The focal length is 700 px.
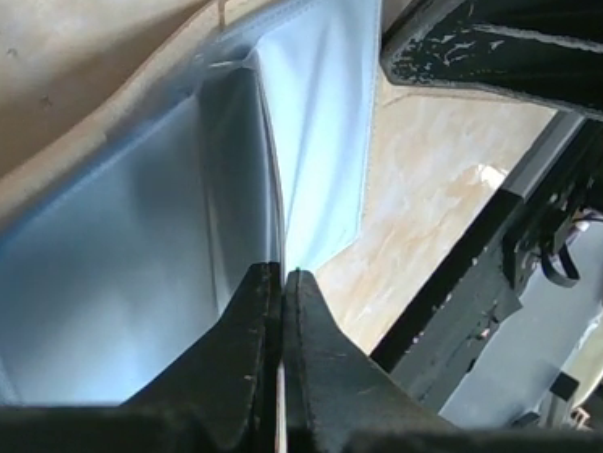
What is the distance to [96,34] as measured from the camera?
125mm

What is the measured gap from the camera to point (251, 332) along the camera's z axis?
0.10 metres

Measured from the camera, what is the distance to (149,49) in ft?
0.45

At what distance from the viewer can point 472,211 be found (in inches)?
13.53

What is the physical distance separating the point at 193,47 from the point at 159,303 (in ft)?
0.20

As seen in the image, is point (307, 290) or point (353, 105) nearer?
point (307, 290)

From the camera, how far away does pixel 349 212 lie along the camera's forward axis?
0.22 meters

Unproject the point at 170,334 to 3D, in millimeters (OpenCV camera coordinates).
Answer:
(-32, 26, 173)

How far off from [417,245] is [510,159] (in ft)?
0.27

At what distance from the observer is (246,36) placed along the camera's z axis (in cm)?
15.3

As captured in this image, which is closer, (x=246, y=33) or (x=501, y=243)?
(x=246, y=33)

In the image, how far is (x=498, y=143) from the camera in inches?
12.94

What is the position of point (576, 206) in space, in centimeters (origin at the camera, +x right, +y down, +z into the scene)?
(17.1, -1.3, 44.0)

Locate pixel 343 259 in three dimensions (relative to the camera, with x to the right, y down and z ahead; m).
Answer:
(0.015, 0.012, 0.255)

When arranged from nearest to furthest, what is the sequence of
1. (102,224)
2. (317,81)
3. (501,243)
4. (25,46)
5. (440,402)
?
(25,46) < (102,224) < (317,81) < (501,243) < (440,402)

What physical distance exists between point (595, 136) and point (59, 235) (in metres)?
0.37

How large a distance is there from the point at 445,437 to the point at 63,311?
0.13m

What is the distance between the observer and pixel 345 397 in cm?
8.1

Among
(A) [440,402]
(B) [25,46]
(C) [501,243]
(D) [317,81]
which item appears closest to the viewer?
(B) [25,46]

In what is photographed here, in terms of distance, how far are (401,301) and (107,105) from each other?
8.53 inches

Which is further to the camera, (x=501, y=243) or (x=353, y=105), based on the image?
(x=501, y=243)

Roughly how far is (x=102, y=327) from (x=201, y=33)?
0.223 ft

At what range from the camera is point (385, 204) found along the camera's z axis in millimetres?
260
